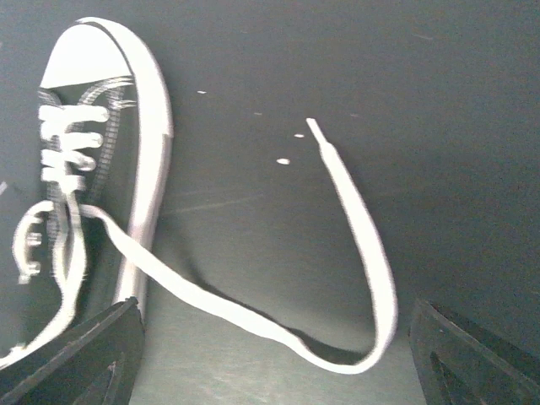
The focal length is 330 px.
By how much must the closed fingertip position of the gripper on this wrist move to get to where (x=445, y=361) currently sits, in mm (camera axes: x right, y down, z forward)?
(39, 4, -19)

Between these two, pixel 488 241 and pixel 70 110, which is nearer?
pixel 488 241

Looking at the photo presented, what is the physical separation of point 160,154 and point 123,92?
45mm

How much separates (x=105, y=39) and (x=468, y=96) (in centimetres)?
21.9

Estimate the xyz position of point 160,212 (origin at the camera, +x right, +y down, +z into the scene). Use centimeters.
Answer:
(-6.8, 0.6, 21.3)

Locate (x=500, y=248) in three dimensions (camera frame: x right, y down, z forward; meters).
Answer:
(0.104, 0.020, 0.146)

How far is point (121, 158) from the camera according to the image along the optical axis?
0.655 ft

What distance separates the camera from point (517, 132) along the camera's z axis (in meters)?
0.153

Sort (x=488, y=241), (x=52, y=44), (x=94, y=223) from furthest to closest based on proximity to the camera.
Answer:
(x=52, y=44)
(x=94, y=223)
(x=488, y=241)

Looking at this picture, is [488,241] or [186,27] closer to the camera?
[488,241]

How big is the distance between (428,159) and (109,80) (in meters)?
0.192

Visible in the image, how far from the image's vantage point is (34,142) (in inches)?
10.73

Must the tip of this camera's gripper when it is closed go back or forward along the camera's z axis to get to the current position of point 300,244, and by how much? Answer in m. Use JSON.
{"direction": "forward", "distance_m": 0.082}

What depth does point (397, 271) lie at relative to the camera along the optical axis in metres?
0.158

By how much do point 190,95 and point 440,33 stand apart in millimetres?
154

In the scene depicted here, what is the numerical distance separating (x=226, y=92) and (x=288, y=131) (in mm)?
54

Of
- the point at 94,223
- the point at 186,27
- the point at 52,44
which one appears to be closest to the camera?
the point at 94,223

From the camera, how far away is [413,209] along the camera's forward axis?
0.162 m

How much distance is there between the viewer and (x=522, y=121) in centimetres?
15.3

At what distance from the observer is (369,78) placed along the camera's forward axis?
0.600 feet

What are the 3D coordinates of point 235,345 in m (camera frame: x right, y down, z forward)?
(-0.017, 0.077, 0.178)

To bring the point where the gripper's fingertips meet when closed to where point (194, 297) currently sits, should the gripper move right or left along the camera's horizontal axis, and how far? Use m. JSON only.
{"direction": "left", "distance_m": 0.043}

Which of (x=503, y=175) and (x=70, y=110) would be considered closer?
(x=503, y=175)

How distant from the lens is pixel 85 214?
0.185m

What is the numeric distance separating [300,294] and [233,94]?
0.430ft

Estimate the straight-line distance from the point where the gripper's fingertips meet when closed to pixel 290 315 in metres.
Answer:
0.081

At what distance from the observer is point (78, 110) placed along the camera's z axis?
20.2 cm
